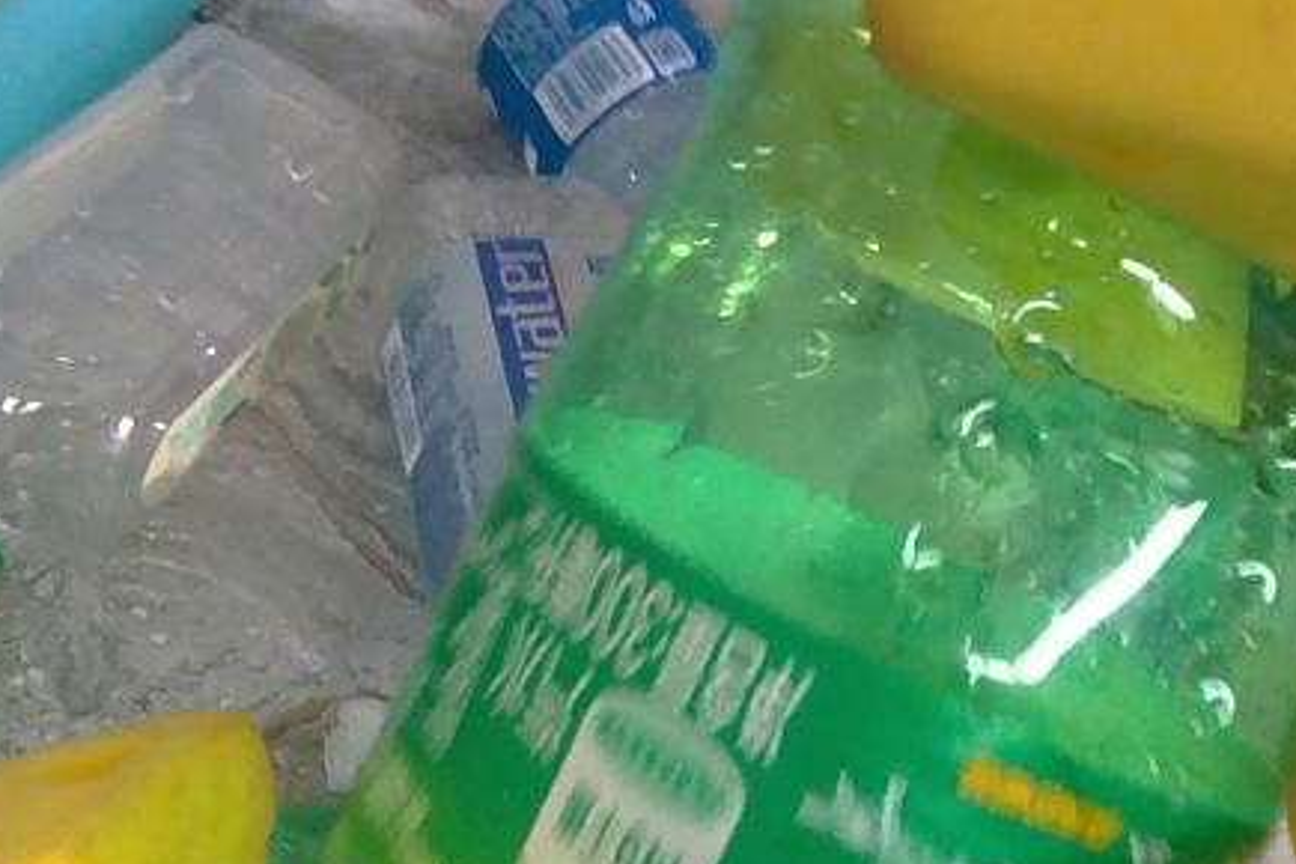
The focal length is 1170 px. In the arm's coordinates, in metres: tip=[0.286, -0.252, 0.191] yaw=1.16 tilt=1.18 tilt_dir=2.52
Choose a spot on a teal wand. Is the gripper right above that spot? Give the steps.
Teal wand: at (58, 34)
Where the gripper would land: (773, 772)
Offset right in the picture: about -0.115 m
Offset up in the picture: about 0.187 m
Picture right, in the arm's axes = (cos(yaw), sin(yaw)) = (cos(1.16), sin(1.16)) = (0.399, 0.917)
Picture up, in the arm's axes = (-sin(yaw), cos(yaw)) = (-0.917, 0.399)
Move = offset right * picture right + offset up * picture up = -0.115 * (0.399, 0.917) + 0.187 * (-0.917, 0.399) = (-0.217, -0.031) m
Goal = tip + move = (0.286, -0.252) + (-0.217, -0.031) = (0.069, -0.283) m
Distance to move = sqrt((-0.217)^2 + (-0.031)^2) = 0.219 m
Lined up (within 0.02 m)? 0.219 >= 0.02, so no
